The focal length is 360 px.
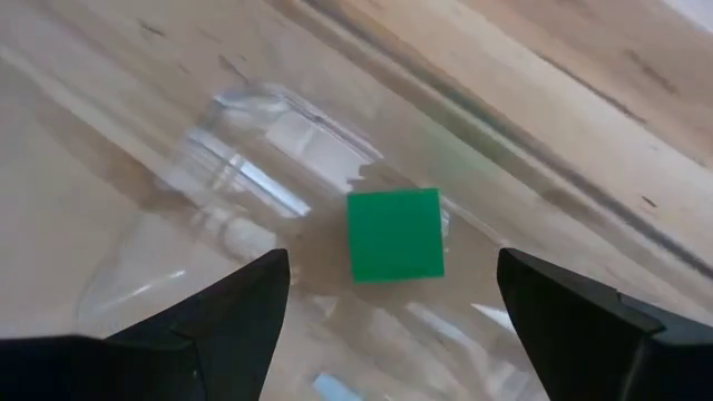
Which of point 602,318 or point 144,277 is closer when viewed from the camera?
point 602,318

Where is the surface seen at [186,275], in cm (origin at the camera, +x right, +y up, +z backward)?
(-7.6, -3.2, -15.5)

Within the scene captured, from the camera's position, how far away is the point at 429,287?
149 millimetres

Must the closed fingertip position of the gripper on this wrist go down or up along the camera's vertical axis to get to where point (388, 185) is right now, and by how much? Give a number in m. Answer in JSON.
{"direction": "up", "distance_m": 0.025}

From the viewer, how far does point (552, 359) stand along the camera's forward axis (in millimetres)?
81

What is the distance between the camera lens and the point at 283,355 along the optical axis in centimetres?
15.3

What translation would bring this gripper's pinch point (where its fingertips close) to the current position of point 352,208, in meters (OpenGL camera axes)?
(-0.015, 0.016, -0.022)

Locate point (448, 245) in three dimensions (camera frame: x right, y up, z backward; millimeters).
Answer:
(34, -18, -147)

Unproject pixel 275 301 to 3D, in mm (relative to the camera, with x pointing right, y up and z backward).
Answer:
(-23, -26, -95)

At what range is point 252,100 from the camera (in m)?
0.15

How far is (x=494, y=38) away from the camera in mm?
143

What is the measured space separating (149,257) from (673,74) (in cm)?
22.6

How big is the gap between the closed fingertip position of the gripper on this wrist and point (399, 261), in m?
0.02

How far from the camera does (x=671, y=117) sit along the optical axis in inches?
5.52

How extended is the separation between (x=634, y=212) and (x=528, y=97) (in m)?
0.06

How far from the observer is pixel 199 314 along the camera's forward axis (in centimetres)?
6.6

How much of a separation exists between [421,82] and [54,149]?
0.16 meters

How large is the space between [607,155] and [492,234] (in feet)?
0.18

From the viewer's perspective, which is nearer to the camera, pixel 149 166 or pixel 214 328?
pixel 214 328

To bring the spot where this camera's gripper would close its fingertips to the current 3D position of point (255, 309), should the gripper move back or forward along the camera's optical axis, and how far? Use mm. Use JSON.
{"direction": "back", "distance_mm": 28}

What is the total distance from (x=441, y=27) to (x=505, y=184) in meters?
0.07

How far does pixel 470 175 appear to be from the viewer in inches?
5.74

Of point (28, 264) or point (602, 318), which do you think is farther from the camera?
point (28, 264)

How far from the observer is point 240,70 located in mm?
150

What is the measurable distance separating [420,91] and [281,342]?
11.9 cm
